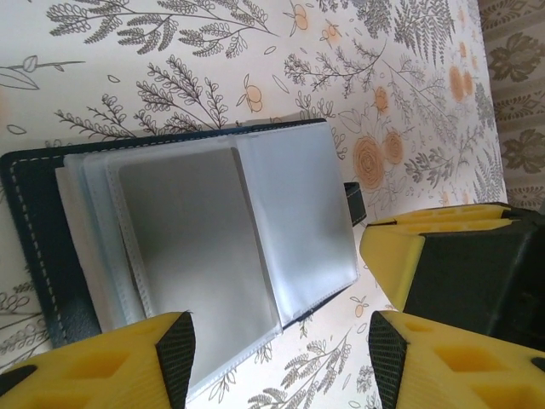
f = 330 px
Operator: closest to cam between the point at x=103, y=98 and the point at x=496, y=77?
A) the point at x=103, y=98 B) the point at x=496, y=77
Robot: A
Operator: Need to know if the point at x=314, y=219 is further from the camera than the open card holder at pixel x=213, y=230.
A) Yes B) No
Robot: A
Operator: i need the depth for the point at x=414, y=148
A) 13.6 centimetres B) 29.0 centimetres
Robot: B
